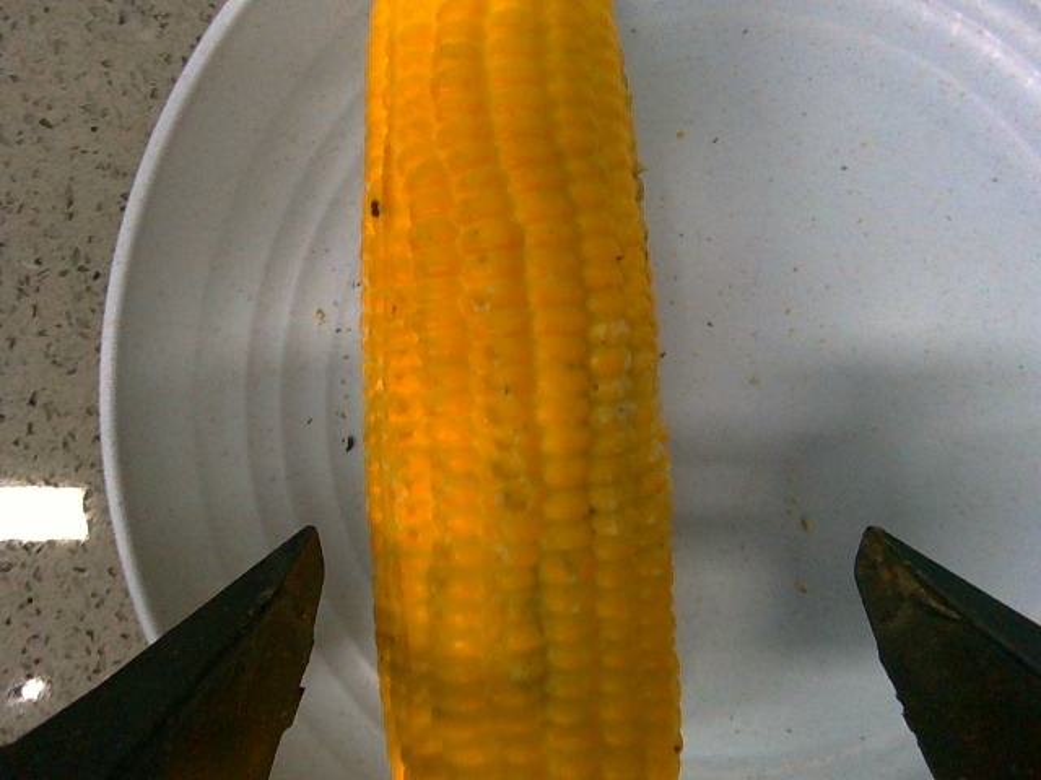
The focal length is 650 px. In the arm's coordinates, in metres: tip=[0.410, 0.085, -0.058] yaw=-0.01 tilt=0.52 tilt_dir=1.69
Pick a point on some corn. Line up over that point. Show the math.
Corn: pixel (518, 462)
Where the gripper would land: (572, 542)
Error right in the image ≈ -0.008 m
Error up in the image ≈ 0.014 m
Image right, in the arm's axes = (cos(yaw), sin(yaw)) = (cos(-0.01), sin(-0.01)) = (1.000, -0.010)
Image up, in the arm's axes = (-sin(yaw), cos(yaw)) = (0.010, 1.000)
Move = error right × image right + error up × image up = -0.008 × (1.000, -0.010) + 0.014 × (0.010, 1.000) = (-0.008, 0.014) m
New position = tip + move = (0.410, 0.085) + (-0.008, 0.014) = (0.402, 0.099) m
Distance to move = √((-0.008)² + 0.014²) = 0.016 m
Lined up before the move (within 0.02 m)? 0.016 < 0.02, so yes
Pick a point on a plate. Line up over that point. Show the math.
Plate: pixel (840, 153)
Where the gripper would land: (572, 542)
Error right in the image ≈ 0.051 m
Error up in the image ≈ 0.072 m
Image right, in the arm's axes = (cos(yaw), sin(yaw)) = (cos(-0.01), sin(-0.01)) = (1.000, -0.010)
Image up, in the arm's axes = (-sin(yaw), cos(yaw)) = (0.010, 1.000)
Move = error right × image right + error up × image up = 0.051 × (1.000, -0.010) + 0.072 × (0.010, 1.000) = (0.052, 0.071) m
New position = tip + move = (0.410, 0.085) + (0.052, 0.071) = (0.462, 0.156) m
Distance to move = √(0.052² + 0.071²) = 0.088 m
Lined up before the move (within 0.02 m)? 0.088 ≥ 0.02, so no
